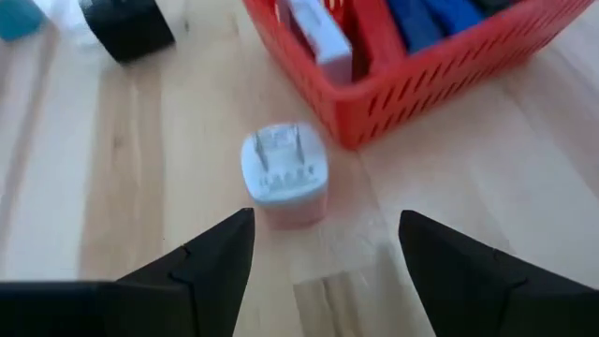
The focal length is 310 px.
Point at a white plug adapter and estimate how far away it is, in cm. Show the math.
Pixel: (284, 172)
Endpoints: (245, 183), (329, 169)
Span in the image = √((329 − 245)² + (183 − 169)²) = 85 px
Real span ≈ 2.9 cm
Depth = focal length × real span / span in the image = 310 × 2.9 / 85 = 10.6 cm
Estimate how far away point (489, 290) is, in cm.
6.3
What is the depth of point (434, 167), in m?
0.139
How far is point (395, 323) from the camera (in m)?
0.111
